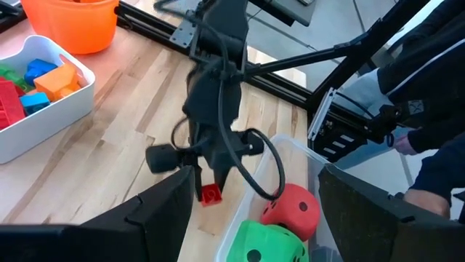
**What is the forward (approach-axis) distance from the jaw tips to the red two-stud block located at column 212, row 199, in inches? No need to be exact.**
9

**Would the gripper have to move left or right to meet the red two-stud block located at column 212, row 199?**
left

